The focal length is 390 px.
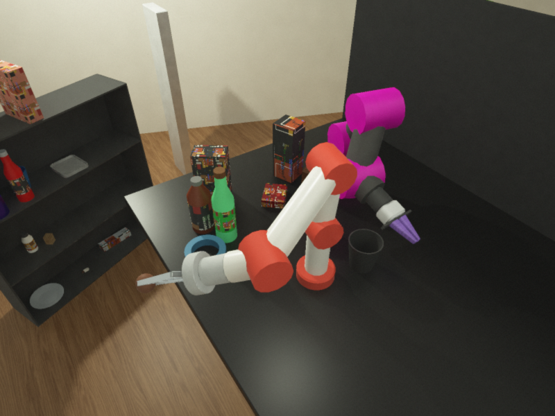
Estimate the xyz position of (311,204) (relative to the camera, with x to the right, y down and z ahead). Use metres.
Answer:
(0.064, -0.006, 0.731)

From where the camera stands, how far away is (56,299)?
6.452 ft

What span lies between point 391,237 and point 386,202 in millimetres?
155

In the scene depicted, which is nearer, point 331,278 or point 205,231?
point 331,278

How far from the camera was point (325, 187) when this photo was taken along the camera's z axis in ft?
2.463

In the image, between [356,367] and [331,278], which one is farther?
[331,278]

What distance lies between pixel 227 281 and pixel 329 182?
10.68 inches

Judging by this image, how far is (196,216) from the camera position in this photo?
1.088 metres

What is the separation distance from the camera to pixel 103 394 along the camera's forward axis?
163.0 centimetres

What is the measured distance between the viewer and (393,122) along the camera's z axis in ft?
3.351

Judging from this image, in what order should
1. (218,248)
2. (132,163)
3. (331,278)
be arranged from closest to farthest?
(331,278), (218,248), (132,163)

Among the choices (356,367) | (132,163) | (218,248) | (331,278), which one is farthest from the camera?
(132,163)

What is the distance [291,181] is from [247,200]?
0.173m

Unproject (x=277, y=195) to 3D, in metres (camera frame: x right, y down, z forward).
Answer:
(-0.001, -0.040, 1.226)

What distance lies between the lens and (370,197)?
103.3 centimetres

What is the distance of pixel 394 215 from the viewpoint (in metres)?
0.999

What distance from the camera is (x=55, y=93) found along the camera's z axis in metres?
1.719

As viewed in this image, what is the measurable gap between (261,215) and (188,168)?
5.448ft

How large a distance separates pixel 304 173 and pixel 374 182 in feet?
1.005

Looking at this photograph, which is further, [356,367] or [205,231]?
[205,231]

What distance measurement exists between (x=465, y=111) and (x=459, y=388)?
2.621 feet

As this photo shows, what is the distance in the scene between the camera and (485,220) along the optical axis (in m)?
1.180

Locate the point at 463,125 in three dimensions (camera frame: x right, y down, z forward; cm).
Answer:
(58.1, -25.6, 121.5)
